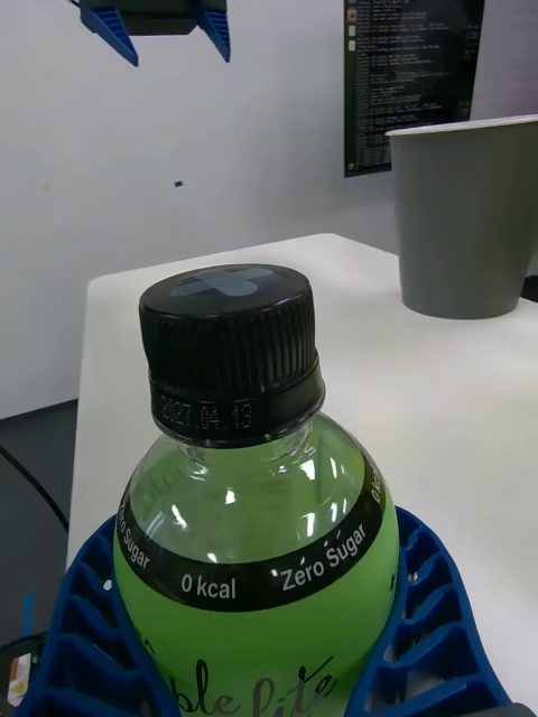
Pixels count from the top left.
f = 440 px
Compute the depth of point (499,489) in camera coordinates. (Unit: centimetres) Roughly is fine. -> Roughly 31 centimetres from the viewpoint.
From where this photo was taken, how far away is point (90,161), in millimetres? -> 1580 millimetres or so.
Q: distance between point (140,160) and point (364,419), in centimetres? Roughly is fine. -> My estimate is 158 centimetres.
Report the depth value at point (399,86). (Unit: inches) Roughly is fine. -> Approximately 61 inches.
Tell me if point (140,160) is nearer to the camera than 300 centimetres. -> yes
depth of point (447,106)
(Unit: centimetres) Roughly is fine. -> 166 centimetres or so.
